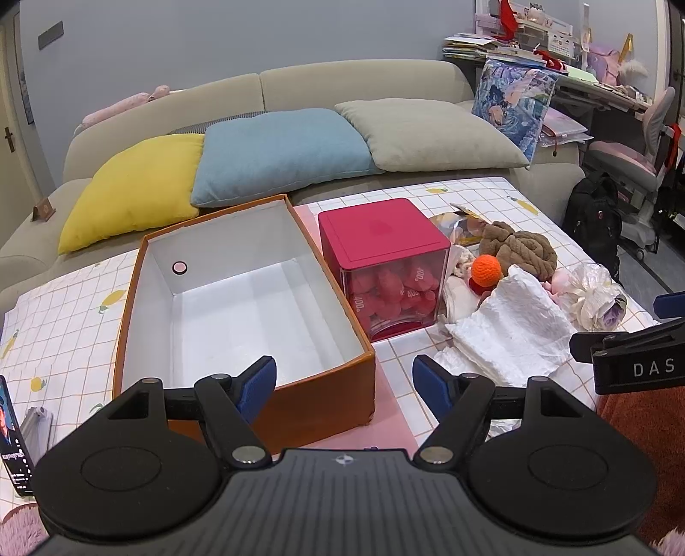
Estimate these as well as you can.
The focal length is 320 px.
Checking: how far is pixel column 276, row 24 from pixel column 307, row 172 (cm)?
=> Around 102.1 centimeters.
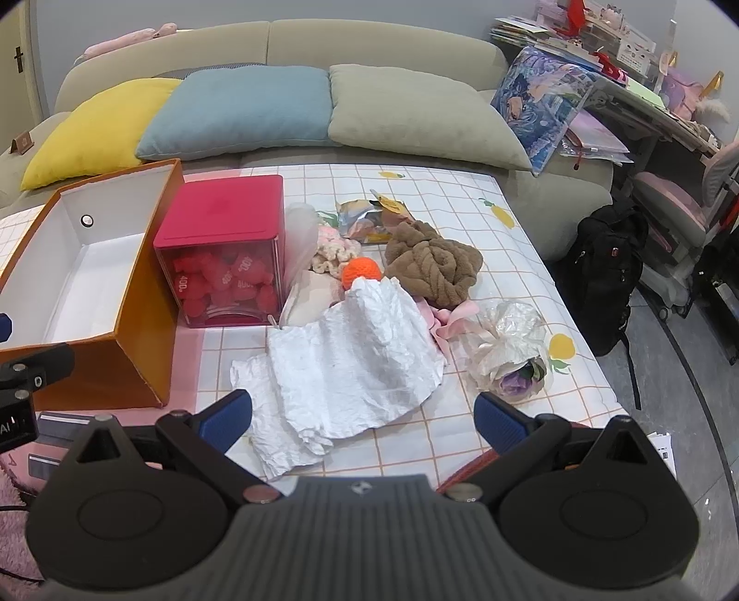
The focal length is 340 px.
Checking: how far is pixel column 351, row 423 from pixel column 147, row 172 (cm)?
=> Around 41.3 centimeters.
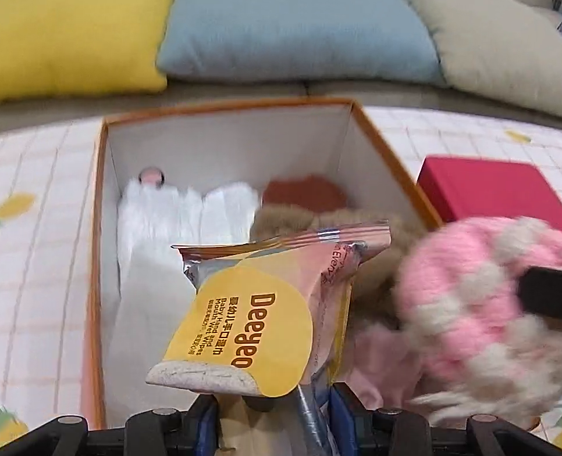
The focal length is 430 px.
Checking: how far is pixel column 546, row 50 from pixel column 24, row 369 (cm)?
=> Around 87.8 centimeters.
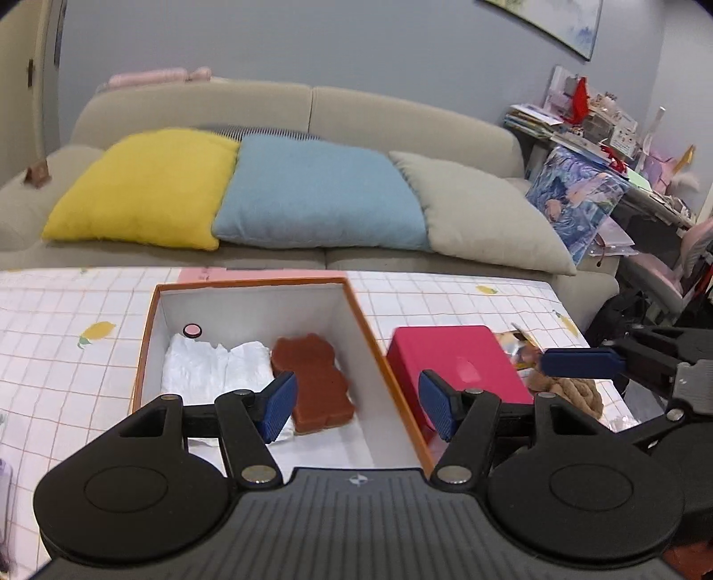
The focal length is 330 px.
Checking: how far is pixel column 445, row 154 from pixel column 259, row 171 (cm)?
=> Around 89.4 centimeters.
